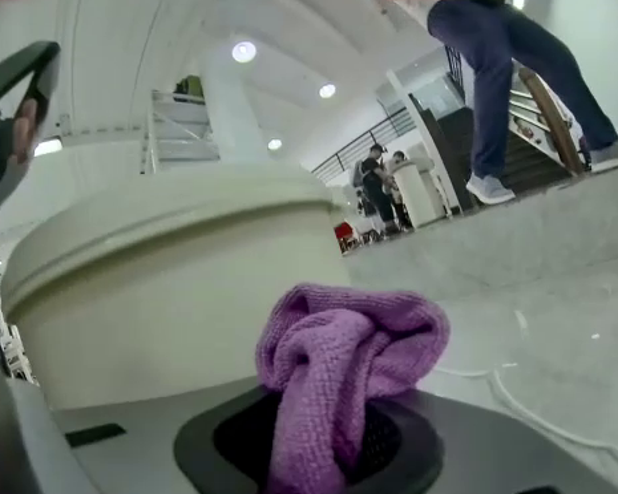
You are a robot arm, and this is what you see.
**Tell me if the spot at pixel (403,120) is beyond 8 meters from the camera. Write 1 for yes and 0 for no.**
0

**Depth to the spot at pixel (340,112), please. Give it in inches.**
271.8 inches

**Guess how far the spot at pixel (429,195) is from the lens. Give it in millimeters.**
2411 millimeters

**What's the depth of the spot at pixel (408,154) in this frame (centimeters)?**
568.5 centimeters

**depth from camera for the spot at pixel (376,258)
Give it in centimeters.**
90.7 centimeters

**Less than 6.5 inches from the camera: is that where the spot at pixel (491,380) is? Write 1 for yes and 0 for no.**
0

